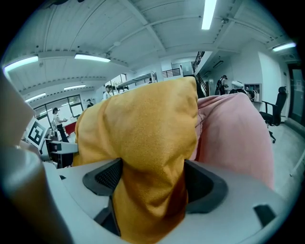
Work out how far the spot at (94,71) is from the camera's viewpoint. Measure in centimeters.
About 245.3 centimeters

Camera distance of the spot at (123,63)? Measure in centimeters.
About 257.1 centimeters

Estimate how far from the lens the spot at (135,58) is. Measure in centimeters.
About 250.4 centimeters

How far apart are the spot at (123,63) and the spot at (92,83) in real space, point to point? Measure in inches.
About 107.3 inches

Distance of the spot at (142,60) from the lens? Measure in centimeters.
About 263.9 centimeters

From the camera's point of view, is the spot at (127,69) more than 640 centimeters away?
No

